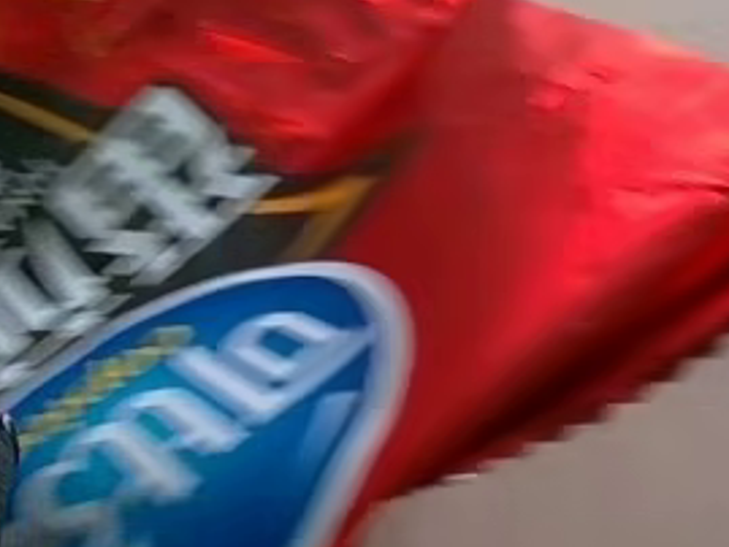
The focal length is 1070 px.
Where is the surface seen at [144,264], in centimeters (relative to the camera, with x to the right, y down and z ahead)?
(-2.5, -0.1, 12.0)

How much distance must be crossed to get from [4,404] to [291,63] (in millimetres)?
51

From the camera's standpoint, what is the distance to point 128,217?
0.125 m

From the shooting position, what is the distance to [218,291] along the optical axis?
0.367 ft

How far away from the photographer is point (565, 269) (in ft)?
0.303

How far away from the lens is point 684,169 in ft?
0.294

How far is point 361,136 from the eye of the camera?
113 millimetres

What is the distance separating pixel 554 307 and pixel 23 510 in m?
0.057

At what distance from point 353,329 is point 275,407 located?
0.41 inches

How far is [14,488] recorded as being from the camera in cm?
10.8

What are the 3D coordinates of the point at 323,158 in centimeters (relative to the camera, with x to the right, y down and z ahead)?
(-0.4, -1.2, 11.4)

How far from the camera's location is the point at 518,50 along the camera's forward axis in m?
0.104

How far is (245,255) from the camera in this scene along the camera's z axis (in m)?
0.114

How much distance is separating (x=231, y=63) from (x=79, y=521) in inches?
2.22

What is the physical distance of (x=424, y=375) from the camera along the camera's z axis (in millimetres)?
94

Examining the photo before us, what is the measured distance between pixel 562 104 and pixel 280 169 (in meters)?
0.034

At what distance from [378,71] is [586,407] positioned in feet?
0.141

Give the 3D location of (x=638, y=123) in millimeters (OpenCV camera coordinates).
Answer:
(23, -12, 92)
